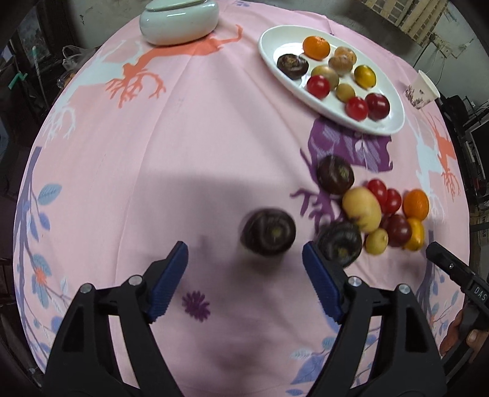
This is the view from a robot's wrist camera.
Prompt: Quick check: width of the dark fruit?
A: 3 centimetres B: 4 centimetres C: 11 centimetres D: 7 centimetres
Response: B: 4 centimetres

